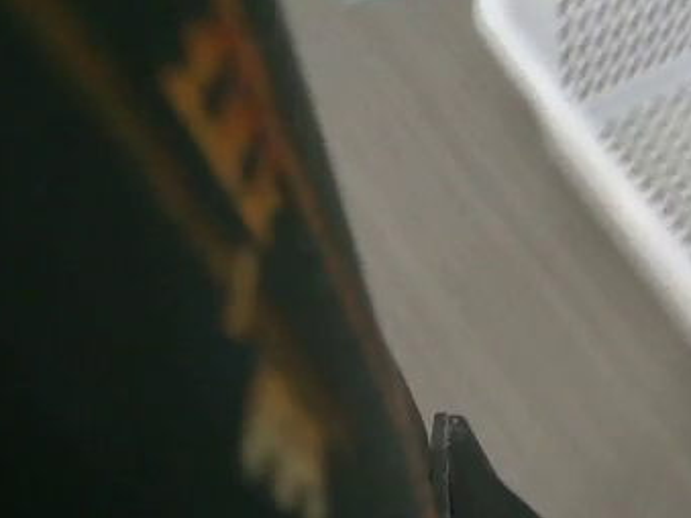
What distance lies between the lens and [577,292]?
38.4 cm

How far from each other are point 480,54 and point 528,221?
0.115m

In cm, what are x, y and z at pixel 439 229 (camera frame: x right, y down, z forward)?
(4.9, -1.5, 41.4)

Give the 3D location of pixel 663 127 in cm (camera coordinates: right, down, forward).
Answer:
(17.0, -7.1, 41.8)

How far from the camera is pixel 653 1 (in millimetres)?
388

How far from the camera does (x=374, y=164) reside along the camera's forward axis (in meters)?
0.441

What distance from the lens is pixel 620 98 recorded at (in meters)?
0.424

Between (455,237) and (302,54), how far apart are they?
0.155 metres

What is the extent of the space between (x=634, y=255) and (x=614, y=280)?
0.057 feet

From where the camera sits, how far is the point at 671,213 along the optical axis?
392 millimetres

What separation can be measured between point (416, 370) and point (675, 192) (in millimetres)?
161

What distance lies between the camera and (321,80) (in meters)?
0.475

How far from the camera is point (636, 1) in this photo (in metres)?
0.385

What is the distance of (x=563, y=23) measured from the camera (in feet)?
1.230

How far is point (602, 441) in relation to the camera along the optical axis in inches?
13.64

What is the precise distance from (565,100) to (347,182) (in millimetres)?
153

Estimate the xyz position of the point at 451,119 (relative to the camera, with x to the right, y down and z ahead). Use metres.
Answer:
(0.059, -0.077, 0.447)

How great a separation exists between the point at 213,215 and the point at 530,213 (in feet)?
1.239
